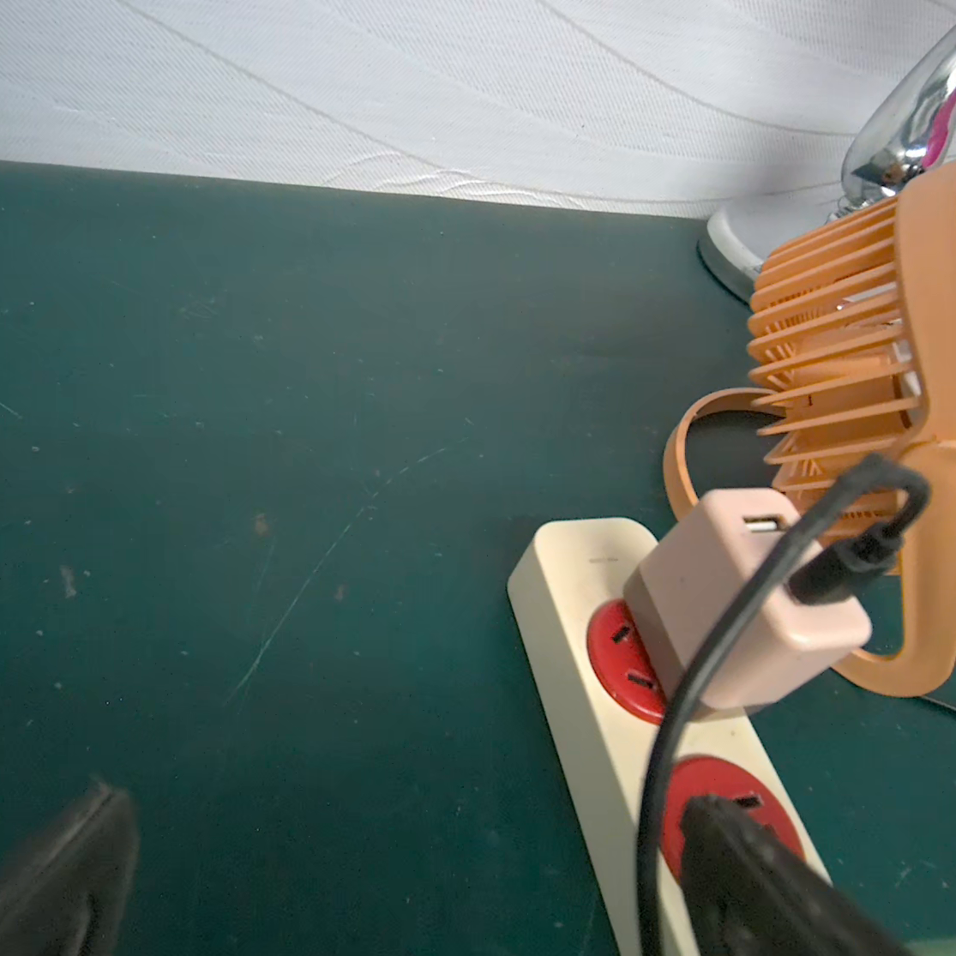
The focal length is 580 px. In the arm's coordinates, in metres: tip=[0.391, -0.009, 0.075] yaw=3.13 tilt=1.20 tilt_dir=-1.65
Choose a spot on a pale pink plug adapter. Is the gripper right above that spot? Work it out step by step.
Pale pink plug adapter: pixel (682, 587)
Where the gripper would land: (370, 897)
Offset right in the image ≈ 0.071 m
Offset up in the image ≈ 0.055 m
Image right, in the arm's axes = (cos(yaw), sin(yaw)) = (cos(3.13), sin(3.13)) = (-1.000, 0.012)
Image up, in the arm's axes = (-sin(yaw), cos(yaw)) = (-0.012, -1.000)
Move = offset right × image right + offset up × image up = 0.071 × (-1.000, 0.012) + 0.055 × (-0.012, -1.000) = (-0.072, -0.054) m
Target = tip + move = (0.391, -0.009) + (-0.072, -0.054) = (0.319, -0.063) m
Length of the move = √((-0.072)² + (-0.054)²) = 0.090 m
Lined up (within 0.02 m)? 0.090 ≥ 0.02, so no
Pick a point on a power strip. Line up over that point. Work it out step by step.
Power strip: pixel (579, 562)
Where the gripper would land: (370, 897)
Offset right in the image ≈ 0.060 m
Offset up in the image ≈ 0.081 m
Image right, in the arm's axes = (cos(yaw), sin(yaw)) = (cos(3.13), sin(3.13)) = (-1.000, 0.012)
Image up, in the arm's axes = (-sin(yaw), cos(yaw)) = (-0.012, -1.000)
Move = offset right × image right + offset up × image up = 0.060 × (-1.000, 0.012) + 0.081 × (-0.012, -1.000) = (-0.061, -0.080) m
Target = tip + move = (0.391, -0.009) + (-0.061, -0.080) = (0.330, -0.089) m
Length of the move = √((-0.061)² + (-0.080)²) = 0.101 m
Lined up before moving (within 0.02 m)? 0.101 ≥ 0.02, so no
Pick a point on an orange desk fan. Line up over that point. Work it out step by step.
Orange desk fan: pixel (904, 348)
Where the gripper would land: (370, 897)
Offset right in the image ≈ 0.139 m
Offset up in the image ≈ 0.112 m
Image right, in the arm's axes = (cos(yaw), sin(yaw)) = (cos(3.13), sin(3.13)) = (-1.000, 0.012)
Image up, in the arm's axes = (-sin(yaw), cos(yaw)) = (-0.012, -1.000)
Move = offset right × image right + offset up × image up = 0.139 × (-1.000, 0.012) + 0.112 × (-0.012, -1.000) = (-0.140, -0.110) m
Target = tip + move = (0.391, -0.009) + (-0.140, -0.110) = (0.251, -0.119) m
Length of the move = √((-0.140)² + (-0.110)²) = 0.178 m
Lined up before moving (within 0.02 m)? 0.178 ≥ 0.02, so no
